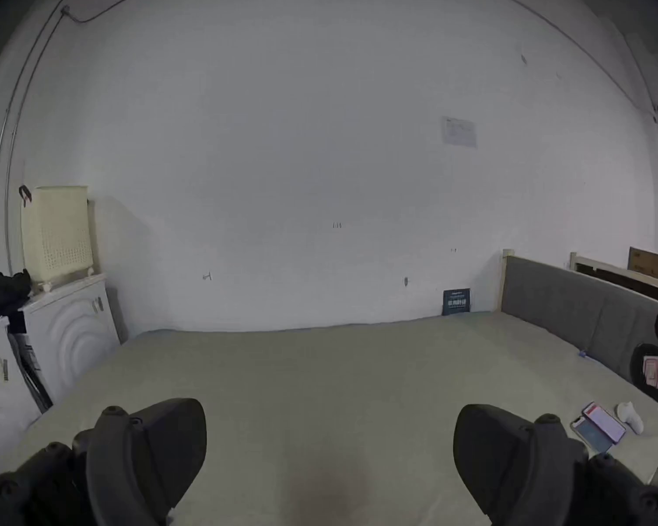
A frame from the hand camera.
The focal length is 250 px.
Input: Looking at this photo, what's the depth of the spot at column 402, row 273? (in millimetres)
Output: 1195 millimetres.
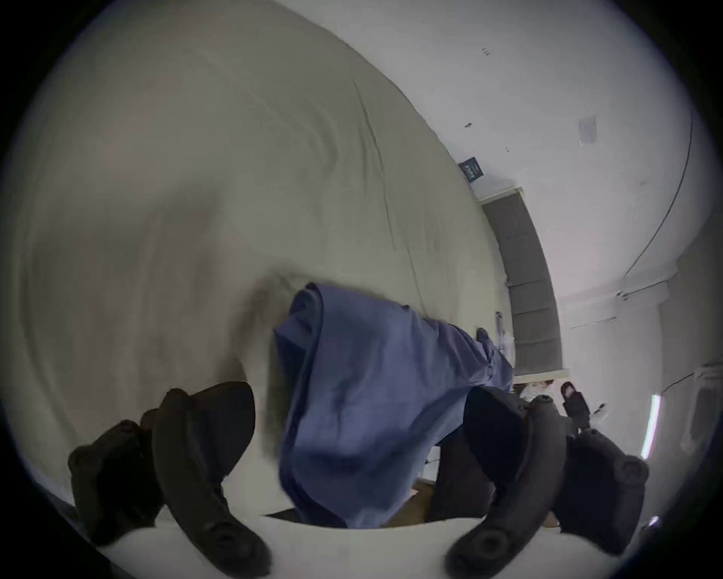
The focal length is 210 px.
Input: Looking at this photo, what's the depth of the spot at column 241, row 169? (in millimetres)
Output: 121 millimetres.
